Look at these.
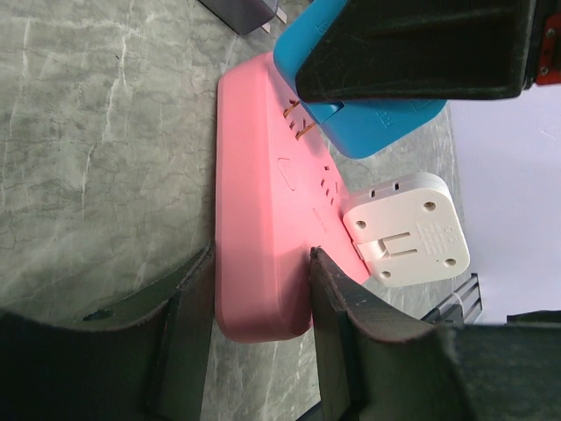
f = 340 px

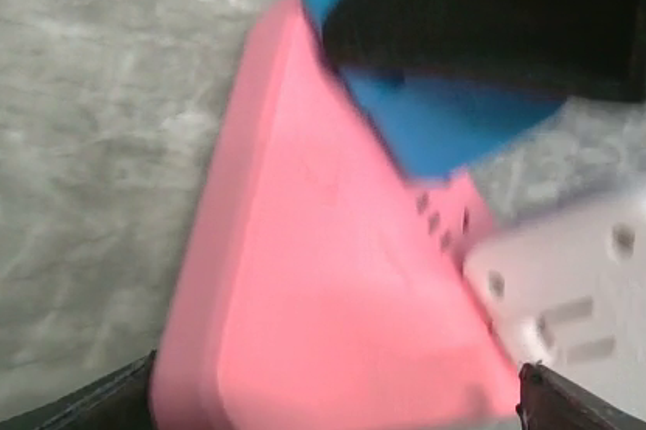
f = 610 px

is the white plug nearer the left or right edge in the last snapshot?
right
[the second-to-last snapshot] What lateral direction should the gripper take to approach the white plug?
right
